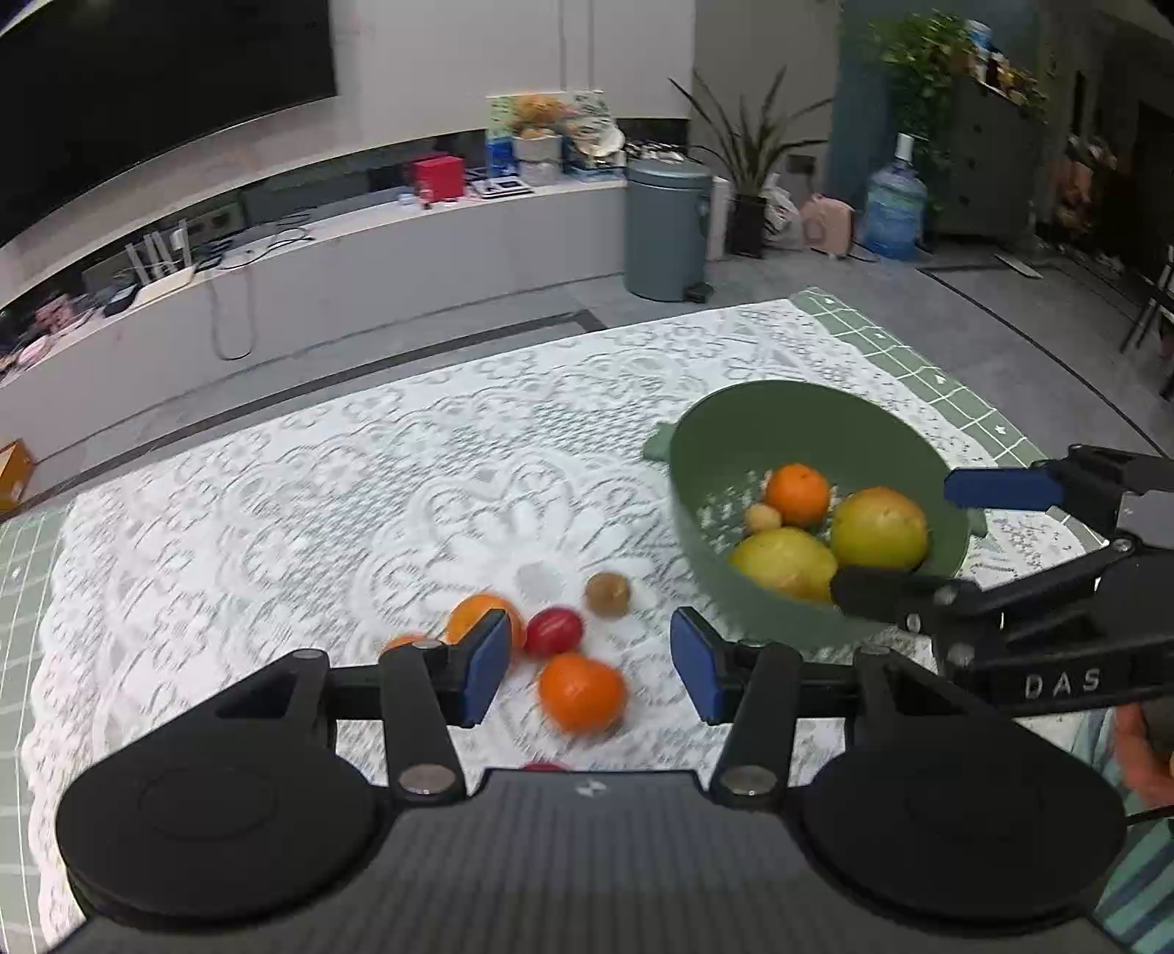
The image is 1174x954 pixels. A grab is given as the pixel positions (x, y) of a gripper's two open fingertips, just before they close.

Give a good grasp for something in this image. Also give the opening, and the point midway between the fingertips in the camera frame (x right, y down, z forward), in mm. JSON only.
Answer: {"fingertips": [[571, 778], [592, 646]], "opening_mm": 80, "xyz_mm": [-4, 117, 277]}

